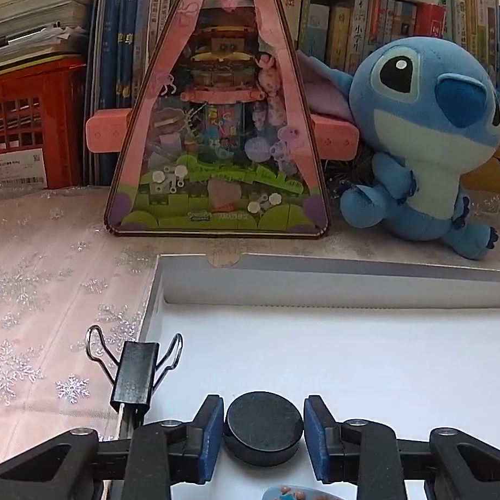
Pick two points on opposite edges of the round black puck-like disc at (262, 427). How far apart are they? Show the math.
True size ~ 3.2 cm
Edges: (255, 466), (270, 392)
Apparent size = sqrt((270 - 255)**2 + (466 - 392)**2) = 76 px
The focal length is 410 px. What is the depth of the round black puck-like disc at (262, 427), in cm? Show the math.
Distance = focal length * true size / apparent size = 410 * 3.2 / 76 = 17.3 cm
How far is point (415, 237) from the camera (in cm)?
33.7
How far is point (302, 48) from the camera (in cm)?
37.0
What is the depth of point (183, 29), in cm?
22.7
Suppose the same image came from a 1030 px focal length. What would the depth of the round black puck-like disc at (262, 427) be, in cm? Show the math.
Distance = focal length * true size / apparent size = 1030 * 3.2 / 76 = 43.4 cm
